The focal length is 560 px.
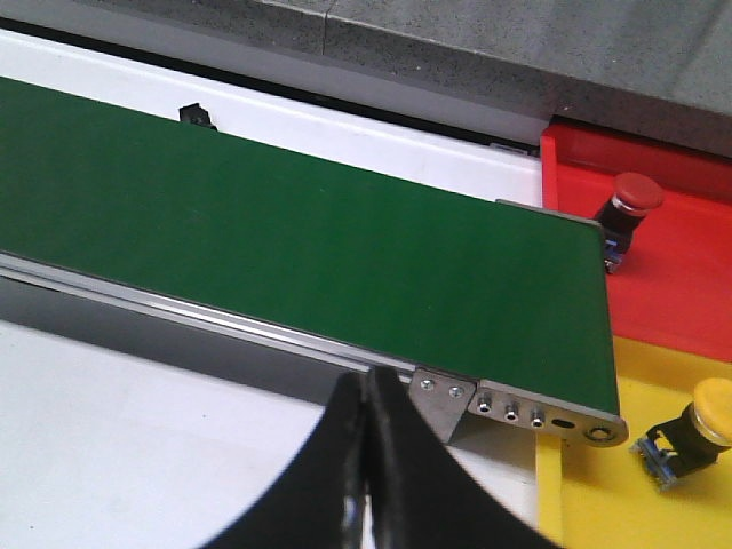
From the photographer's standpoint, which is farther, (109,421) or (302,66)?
(302,66)

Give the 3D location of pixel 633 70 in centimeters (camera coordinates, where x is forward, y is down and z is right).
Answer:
(51.4, -17.2, 24.4)

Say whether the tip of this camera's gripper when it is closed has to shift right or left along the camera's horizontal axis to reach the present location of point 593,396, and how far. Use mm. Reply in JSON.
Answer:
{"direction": "right", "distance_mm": 118}

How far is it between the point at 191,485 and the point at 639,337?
0.972 feet

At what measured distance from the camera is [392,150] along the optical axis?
54.4 cm

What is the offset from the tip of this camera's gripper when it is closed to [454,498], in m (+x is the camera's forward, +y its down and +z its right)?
(-0.047, -0.003, 0.008)

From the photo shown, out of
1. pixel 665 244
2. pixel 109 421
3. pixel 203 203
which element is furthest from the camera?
pixel 665 244

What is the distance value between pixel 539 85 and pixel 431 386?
322 millimetres

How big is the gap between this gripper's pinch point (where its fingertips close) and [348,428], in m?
0.03

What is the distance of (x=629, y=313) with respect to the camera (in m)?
0.43

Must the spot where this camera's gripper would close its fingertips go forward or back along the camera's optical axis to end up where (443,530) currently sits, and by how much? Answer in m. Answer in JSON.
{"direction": "back", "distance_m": 0.054}

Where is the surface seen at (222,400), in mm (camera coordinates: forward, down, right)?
(345, 85, -86)

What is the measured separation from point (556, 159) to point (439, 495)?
536 mm

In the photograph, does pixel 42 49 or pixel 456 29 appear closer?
pixel 456 29

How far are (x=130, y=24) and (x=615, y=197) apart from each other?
47.8 cm

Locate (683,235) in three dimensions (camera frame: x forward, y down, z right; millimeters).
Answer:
(507, -23, 286)

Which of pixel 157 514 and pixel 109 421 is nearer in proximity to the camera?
pixel 157 514

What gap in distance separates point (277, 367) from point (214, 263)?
7.1 cm

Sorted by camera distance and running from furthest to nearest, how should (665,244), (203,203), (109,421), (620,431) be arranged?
1. (665,244)
2. (203,203)
3. (109,421)
4. (620,431)

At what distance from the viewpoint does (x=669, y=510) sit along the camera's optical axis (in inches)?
13.04

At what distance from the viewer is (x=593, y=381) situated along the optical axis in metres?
0.30

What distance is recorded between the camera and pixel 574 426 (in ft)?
0.97

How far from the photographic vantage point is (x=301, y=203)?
1.207 feet

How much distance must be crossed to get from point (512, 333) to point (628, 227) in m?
0.17

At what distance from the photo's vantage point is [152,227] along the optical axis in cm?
33.7

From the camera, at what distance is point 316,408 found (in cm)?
35.0

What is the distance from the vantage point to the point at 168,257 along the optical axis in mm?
324
